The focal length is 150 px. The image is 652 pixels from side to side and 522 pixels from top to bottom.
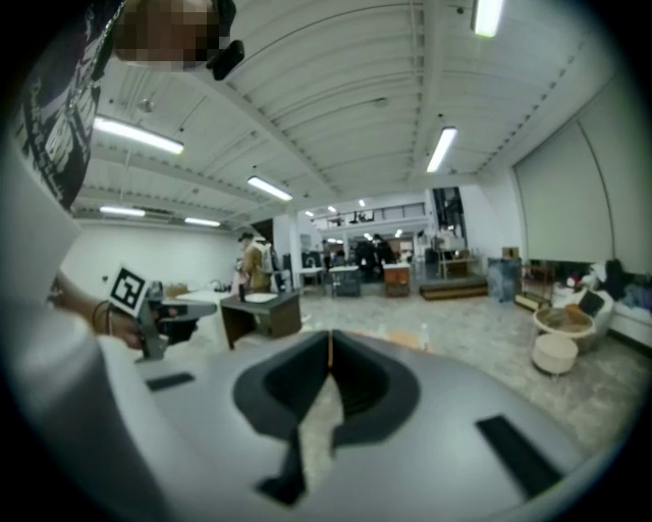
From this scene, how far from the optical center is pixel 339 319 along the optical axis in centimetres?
265.1

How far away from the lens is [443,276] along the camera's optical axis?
379.4cm

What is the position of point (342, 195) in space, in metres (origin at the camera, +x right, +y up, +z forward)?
(0.345, 1.730, 4.116)

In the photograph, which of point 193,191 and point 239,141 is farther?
point 193,191

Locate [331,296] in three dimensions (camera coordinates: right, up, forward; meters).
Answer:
(0.031, -1.130, 4.303)

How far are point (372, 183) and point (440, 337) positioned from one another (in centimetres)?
366.4

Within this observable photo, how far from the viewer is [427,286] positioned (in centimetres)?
327.9

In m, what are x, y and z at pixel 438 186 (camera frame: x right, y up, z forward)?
(2.757, 1.807, 3.230)

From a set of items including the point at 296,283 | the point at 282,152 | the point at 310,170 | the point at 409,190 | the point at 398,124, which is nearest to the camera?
the point at 398,124

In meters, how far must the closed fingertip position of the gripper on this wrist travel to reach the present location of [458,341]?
2.242

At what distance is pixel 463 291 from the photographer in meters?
2.742

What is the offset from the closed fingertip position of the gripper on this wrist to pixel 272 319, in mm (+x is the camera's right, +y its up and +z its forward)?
(-497, -493, 1121)

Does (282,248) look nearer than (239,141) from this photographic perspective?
No

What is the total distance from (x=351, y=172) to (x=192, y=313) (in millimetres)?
3629

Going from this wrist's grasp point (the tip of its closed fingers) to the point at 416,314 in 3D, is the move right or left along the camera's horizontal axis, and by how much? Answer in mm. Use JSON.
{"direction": "right", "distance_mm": 1511}

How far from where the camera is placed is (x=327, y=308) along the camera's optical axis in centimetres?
330.9

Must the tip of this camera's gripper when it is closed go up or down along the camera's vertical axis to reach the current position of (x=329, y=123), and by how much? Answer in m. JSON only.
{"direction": "up", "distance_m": 1.867}

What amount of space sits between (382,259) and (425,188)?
90.55 inches

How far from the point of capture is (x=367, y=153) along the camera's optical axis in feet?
8.009

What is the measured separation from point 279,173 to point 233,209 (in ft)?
8.817

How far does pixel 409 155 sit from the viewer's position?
2.459m

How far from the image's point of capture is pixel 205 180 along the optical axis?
2393 mm

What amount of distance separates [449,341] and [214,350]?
10.230ft

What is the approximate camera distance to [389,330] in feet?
6.613

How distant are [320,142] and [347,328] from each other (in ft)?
9.752

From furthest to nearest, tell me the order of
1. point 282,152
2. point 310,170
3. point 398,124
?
point 310,170
point 282,152
point 398,124

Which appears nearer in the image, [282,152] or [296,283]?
[282,152]
